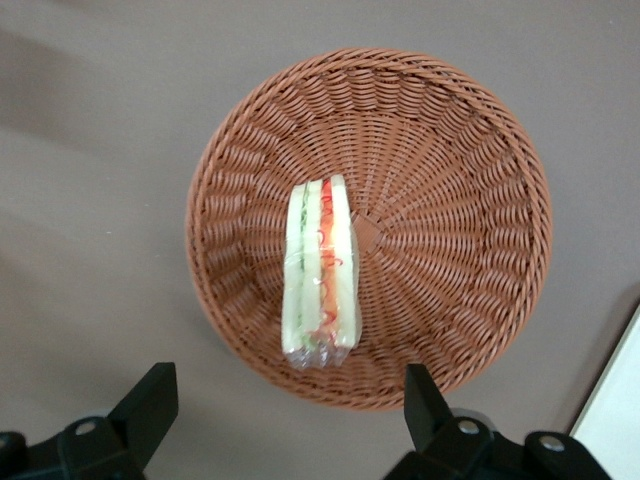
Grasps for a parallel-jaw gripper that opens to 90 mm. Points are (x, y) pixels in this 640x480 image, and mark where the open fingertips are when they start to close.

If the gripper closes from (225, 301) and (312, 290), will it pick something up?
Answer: No

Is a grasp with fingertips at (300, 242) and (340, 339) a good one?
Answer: No

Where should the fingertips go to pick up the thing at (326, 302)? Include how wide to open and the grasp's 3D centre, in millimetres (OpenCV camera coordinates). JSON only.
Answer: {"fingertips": [[268, 291], [373, 291]], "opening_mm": 76, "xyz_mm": [-2, 33, 279]}

